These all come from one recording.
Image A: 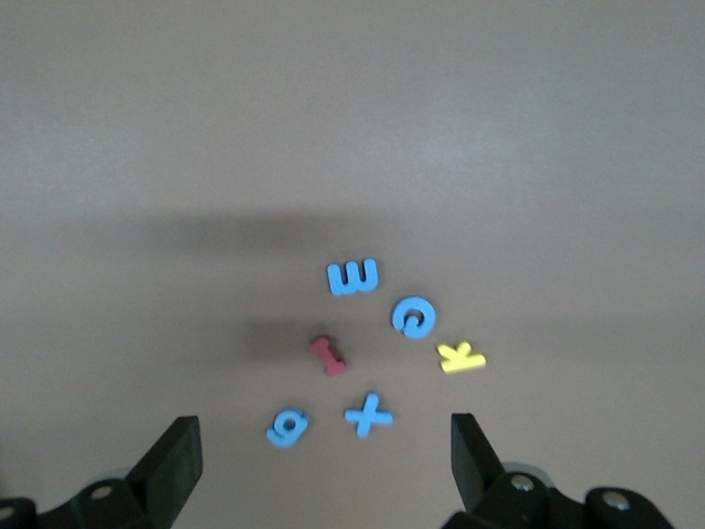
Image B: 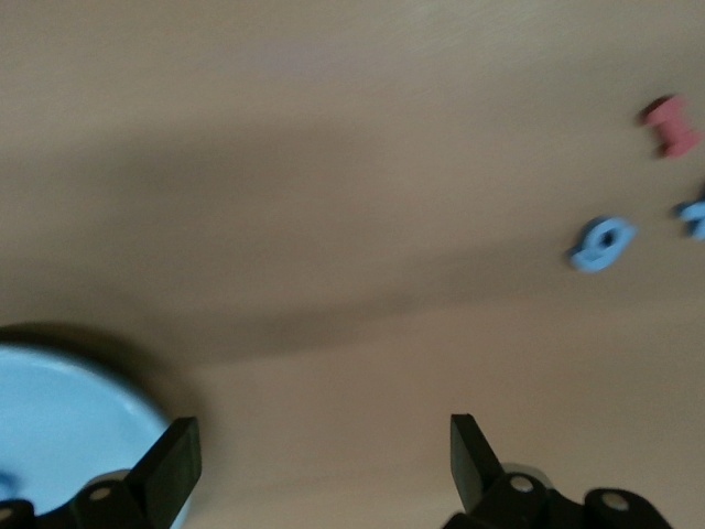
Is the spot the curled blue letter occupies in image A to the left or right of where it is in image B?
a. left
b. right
a. left
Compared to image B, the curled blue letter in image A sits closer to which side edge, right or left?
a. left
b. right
a. left
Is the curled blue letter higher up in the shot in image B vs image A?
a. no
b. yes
b. yes
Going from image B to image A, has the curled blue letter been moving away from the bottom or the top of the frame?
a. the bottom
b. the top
b. the top
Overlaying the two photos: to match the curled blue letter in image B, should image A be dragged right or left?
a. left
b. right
b. right
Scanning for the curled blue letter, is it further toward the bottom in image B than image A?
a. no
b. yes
a. no
